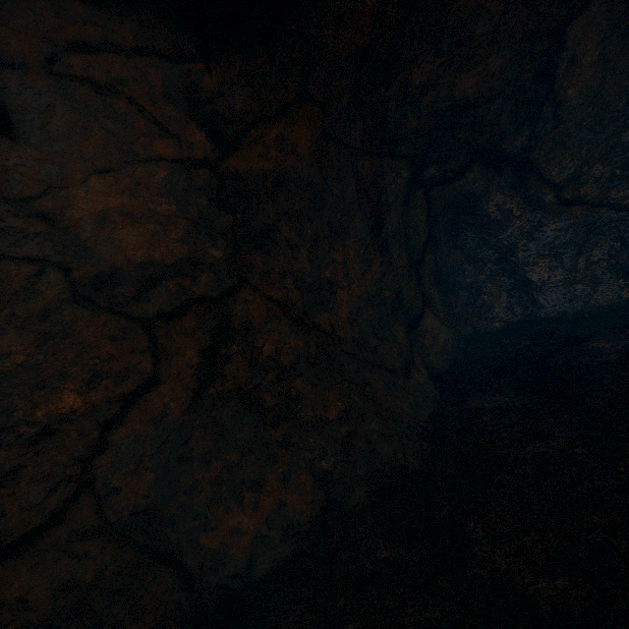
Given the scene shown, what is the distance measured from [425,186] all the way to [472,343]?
330 centimetres

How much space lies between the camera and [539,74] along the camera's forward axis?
4.66 metres

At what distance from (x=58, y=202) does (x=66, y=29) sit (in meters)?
1.31

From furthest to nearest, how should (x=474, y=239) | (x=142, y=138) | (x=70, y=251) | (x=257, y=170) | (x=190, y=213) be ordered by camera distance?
(x=474, y=239)
(x=257, y=170)
(x=190, y=213)
(x=142, y=138)
(x=70, y=251)

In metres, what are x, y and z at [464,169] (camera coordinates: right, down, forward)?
(2.81, -2.71, 5.89)

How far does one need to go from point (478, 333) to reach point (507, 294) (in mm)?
1073

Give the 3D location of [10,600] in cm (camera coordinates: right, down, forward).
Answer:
(-176, 166, 182)

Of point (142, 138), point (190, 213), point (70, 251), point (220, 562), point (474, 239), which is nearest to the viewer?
point (220, 562)

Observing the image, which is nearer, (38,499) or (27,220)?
(38,499)

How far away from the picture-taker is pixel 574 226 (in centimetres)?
566

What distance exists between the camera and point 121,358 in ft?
8.44

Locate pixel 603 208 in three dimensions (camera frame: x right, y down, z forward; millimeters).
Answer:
(4965, -1812, 5395)

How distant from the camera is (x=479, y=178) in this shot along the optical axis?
6.01 m

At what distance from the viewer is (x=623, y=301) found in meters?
5.46

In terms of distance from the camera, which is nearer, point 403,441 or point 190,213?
point 403,441

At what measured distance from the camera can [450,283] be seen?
7141mm

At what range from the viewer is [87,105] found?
272 centimetres

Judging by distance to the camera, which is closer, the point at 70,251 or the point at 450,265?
the point at 70,251

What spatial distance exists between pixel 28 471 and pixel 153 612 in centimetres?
124

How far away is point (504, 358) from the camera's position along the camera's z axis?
5137 millimetres

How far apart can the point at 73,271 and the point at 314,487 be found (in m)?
2.93

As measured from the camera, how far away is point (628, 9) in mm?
4113

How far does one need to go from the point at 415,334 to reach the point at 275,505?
419 centimetres
